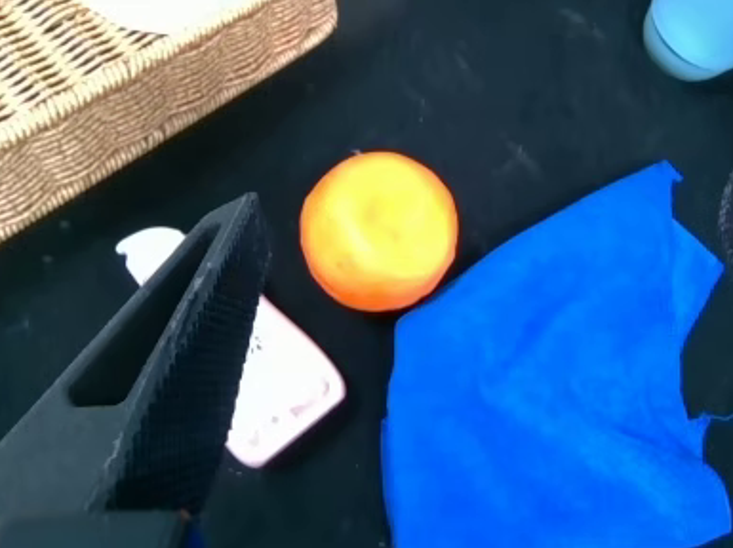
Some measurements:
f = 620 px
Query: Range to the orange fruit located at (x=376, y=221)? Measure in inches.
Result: 10.6 inches, roughly.
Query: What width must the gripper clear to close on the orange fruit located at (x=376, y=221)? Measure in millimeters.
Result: Just about 69 millimeters.
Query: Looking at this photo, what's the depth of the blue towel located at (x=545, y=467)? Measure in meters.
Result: Roughly 0.268 meters.
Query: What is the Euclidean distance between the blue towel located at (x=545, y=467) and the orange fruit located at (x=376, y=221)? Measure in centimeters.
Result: I get 13.0 centimeters.
